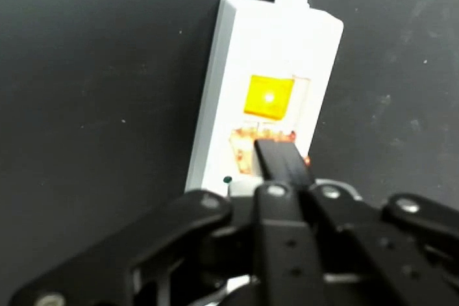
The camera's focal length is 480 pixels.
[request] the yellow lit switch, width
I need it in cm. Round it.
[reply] 2 centimetres
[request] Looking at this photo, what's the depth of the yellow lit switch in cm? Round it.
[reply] 23 centimetres
